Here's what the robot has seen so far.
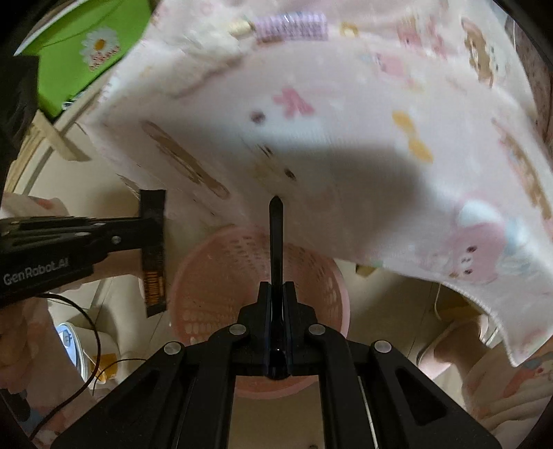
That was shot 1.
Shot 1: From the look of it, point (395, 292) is 0.419 metres from the camera.
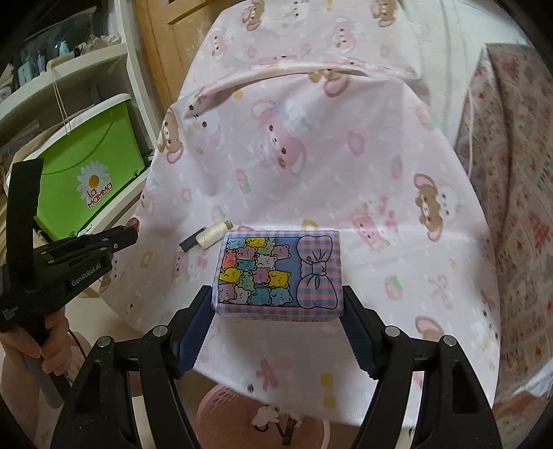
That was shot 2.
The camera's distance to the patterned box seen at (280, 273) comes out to 0.111 metres.
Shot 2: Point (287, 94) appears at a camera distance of 0.183 metres.
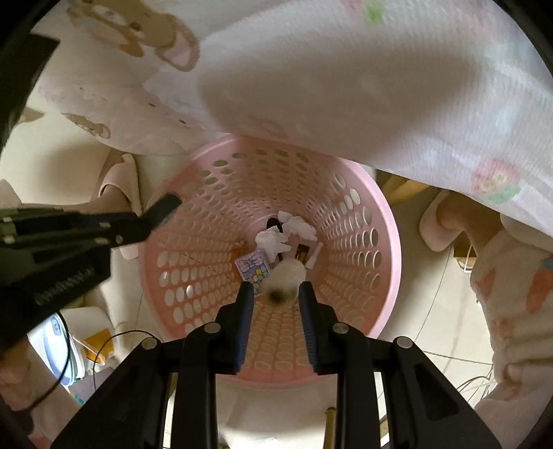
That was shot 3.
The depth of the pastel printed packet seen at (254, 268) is 0.365 metres.
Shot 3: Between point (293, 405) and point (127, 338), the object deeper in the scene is point (127, 338).
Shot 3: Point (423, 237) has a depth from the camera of 0.338 metres.
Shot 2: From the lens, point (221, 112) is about 0.227 metres away.
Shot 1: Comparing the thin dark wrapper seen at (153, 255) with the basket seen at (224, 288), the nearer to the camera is the thin dark wrapper.
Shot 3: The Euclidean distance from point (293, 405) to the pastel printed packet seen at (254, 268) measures 0.334 metres.
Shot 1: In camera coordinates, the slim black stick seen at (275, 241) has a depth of 0.111 metres.
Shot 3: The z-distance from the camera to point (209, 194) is 0.237 metres.
